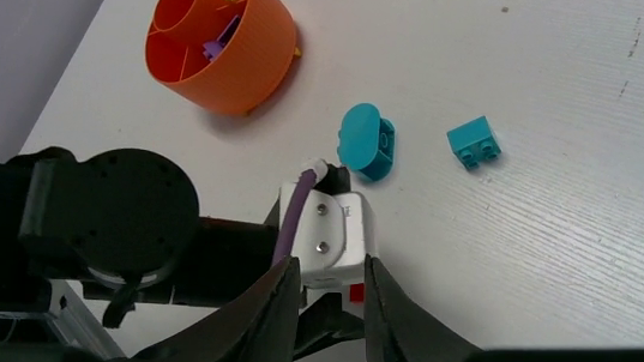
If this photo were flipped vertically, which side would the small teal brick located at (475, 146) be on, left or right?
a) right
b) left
a
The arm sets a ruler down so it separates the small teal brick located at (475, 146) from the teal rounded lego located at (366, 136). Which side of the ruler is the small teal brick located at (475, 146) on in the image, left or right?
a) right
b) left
a
